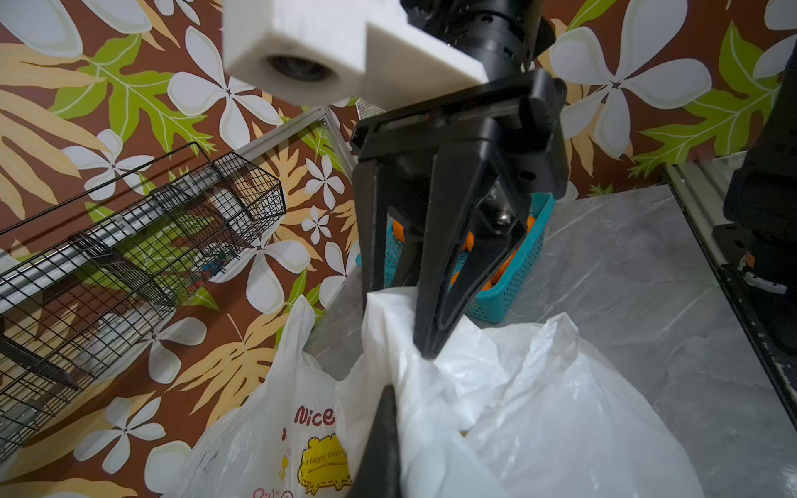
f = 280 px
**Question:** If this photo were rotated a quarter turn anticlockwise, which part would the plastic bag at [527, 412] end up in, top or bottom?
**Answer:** top

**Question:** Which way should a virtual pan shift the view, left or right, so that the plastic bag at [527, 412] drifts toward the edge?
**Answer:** left

